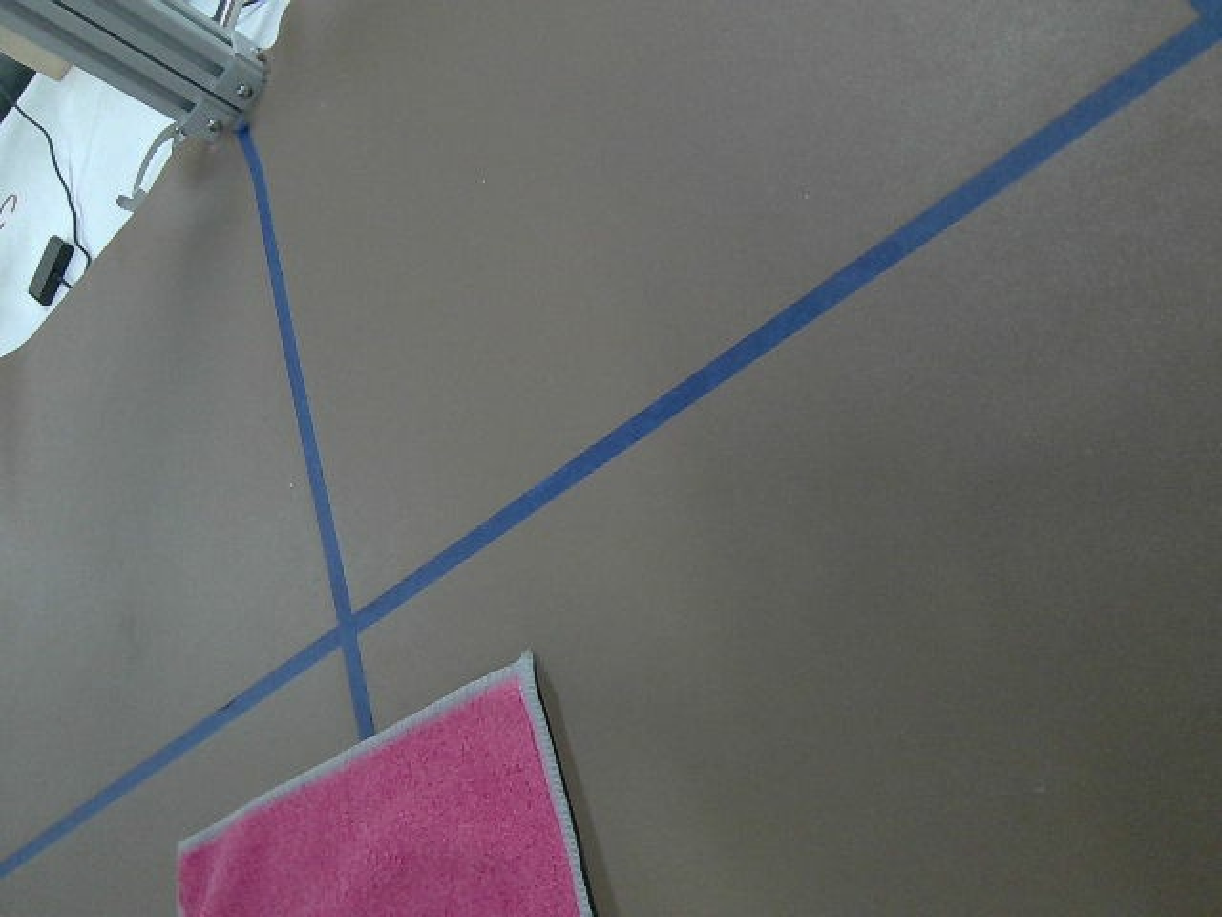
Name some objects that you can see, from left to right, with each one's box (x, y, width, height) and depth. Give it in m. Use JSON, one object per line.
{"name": "gray metal frame", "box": [0, 0, 267, 138], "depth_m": 0.542}
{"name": "black plastic device", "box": [29, 237, 45, 69], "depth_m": 0.972}
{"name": "pink cloth", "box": [179, 653, 413, 264], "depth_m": 0.341}

